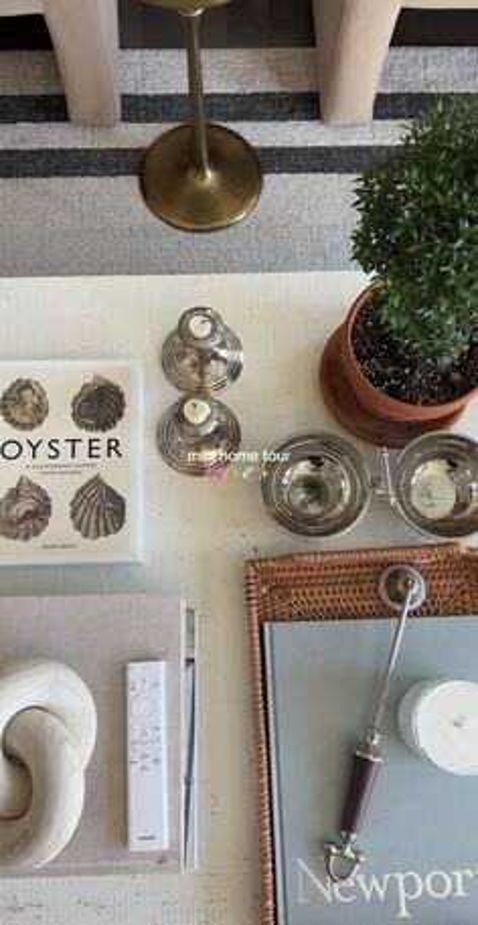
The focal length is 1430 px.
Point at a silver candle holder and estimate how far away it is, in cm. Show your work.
Position in the image: (203, 353)
Opposite edges: (195, 308), (211, 393)
Apparent span = √((211 − 195)² + (393 − 308)²) = 86 px
True span ≈ 8.7 cm
Distance from the camera = focal length × true span ÷ apparent span = 1430 × 8.7 ÷ 86 = 144.7 cm
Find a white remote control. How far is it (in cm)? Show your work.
Position in the image: (146, 758)
Opposite edges: (146, 662), (146, 851)
Apparent span = 851 − 662 = 189 px
True span ≈ 17.0 cm
Distance from the camera = focal length × true span ÷ apparent span = 1430 × 17.0 ÷ 189 = 128.6 cm
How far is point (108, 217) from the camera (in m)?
1.932
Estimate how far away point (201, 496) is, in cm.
141.4
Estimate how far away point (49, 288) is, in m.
1.469
